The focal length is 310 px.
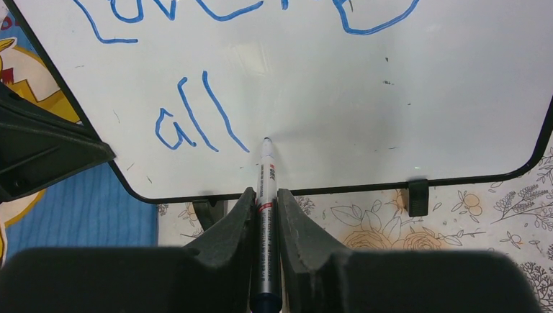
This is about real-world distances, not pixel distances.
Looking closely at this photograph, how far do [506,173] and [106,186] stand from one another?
32.7cm

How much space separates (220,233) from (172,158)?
15.4cm

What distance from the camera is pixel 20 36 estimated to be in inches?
14.37

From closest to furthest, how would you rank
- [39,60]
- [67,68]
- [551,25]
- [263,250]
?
1. [263,250]
2. [551,25]
3. [67,68]
4. [39,60]

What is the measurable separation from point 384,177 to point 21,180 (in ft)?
0.86

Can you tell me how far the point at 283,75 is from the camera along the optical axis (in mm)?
179

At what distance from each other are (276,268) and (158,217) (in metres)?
0.22

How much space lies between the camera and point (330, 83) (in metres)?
0.18

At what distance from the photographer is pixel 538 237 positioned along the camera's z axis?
8.60 inches

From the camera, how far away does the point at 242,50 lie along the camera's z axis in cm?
17.2

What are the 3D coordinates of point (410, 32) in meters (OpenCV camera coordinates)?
(0.067, -0.062, 0.156)

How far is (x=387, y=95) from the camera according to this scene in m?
0.18

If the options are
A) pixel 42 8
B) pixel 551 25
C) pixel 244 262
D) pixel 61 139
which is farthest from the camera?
pixel 61 139

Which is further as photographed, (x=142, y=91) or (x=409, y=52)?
(x=142, y=91)

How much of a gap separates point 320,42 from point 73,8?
13.7 cm

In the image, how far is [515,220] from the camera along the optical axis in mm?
224

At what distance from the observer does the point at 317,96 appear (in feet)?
0.61

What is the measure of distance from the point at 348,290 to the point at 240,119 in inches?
6.92

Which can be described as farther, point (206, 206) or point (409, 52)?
point (206, 206)

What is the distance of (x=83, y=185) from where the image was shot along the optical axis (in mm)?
303

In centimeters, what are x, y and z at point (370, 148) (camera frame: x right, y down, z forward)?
(6.1, -0.5, 20.3)

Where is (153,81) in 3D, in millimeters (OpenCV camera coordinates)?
(-77, -47, 192)

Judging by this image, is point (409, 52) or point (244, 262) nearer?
point (244, 262)
